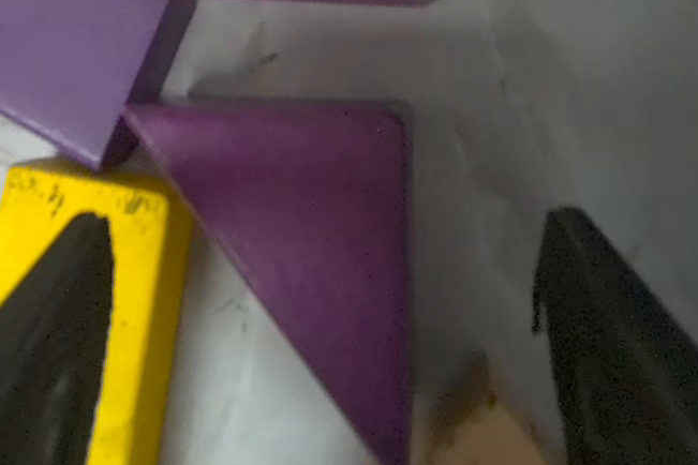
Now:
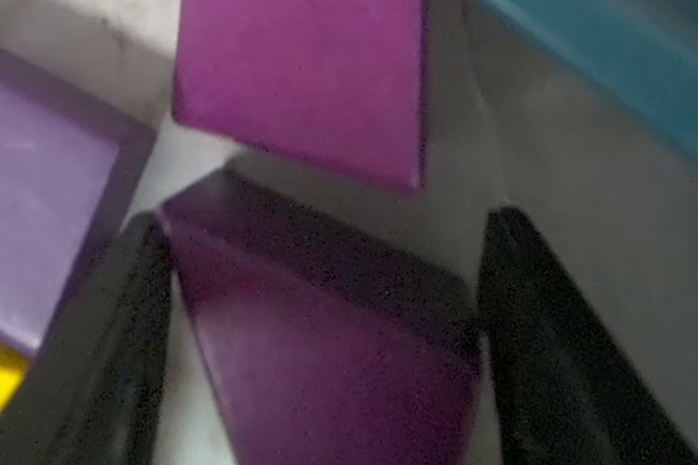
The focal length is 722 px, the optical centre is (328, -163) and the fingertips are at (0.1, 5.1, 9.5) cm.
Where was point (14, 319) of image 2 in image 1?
[77, 139]
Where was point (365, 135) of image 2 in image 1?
out of view
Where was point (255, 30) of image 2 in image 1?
out of view
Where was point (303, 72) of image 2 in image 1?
out of view
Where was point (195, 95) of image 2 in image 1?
out of view
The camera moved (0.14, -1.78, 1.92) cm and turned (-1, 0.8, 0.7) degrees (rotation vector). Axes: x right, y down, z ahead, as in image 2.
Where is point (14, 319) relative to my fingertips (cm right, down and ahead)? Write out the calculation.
Same point in image 1: (77, 139)
Lens distortion: small
With the camera's turn undone = (77, 139) rotated by (1, -0.8, -0.7) degrees = (71, 129)
Shift in y = 129 − 319 = -190 px
Pixels from centre = 129 − (-163) = 292 px
Depth = (focal length × move down − pixels from centre × move ahead) / shift = (722 × (-1.78) − 292 × 1.92) / (-190) = (-1285.16 − 560.64) / (-190) = -1845.8 / (-190) = 9.7 cm
Right of the camera ≈ -4.2 cm
Down from the camera ≈ 6.1 cm
Offset = (right, down, depth) − fingertips = (-4.2, 6.1, 9.7) − (0.1, 5.1, 9.5) = (-4.3, 1.0, 0.2) cm
If I closed now, would that point be between the fingertips? maybe
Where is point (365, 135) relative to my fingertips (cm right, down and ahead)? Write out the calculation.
Same point in image 1: out of view, so can't triangulate
Estimated depth ≈ 8.5 cm
Right of the camera ≈ 0.4 cm
Down from the camera ≈ 3.3 cm
Offset = (right, down, depth) − fingertips = (0.4, 3.3, 8.5) − (0.1, 5.1, 9.5) = (0.3, -1.8, -1.0) cm
If I closed now, would that point be between the fingertips? no
